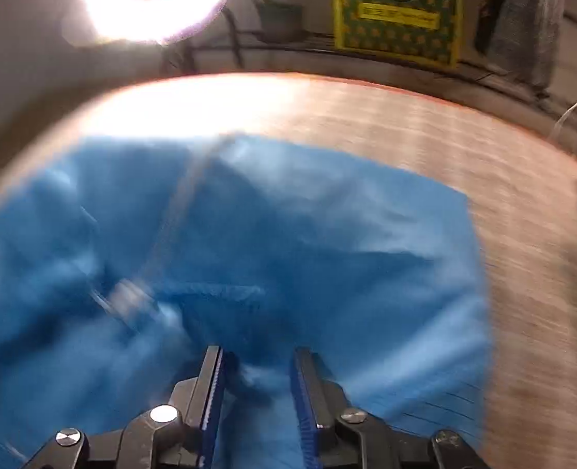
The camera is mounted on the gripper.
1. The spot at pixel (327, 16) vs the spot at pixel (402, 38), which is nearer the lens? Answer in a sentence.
Of the spot at pixel (327, 16) and the spot at pixel (402, 38), the one in front from the camera's view is the spot at pixel (402, 38).
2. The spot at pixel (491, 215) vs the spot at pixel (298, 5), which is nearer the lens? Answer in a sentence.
Of the spot at pixel (491, 215) and the spot at pixel (298, 5), the one in front from the camera's view is the spot at pixel (491, 215).
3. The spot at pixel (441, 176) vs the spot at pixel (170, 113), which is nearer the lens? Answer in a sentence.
Of the spot at pixel (441, 176) and the spot at pixel (170, 113), the one in front from the camera's view is the spot at pixel (441, 176).
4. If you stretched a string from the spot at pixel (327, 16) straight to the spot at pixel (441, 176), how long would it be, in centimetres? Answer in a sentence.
As the crow flies, the spot at pixel (327, 16) to the spot at pixel (441, 176) is 85.0 cm.
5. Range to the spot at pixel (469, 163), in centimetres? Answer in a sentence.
The spot at pixel (469, 163) appears at a camera distance of 26.1 cm.
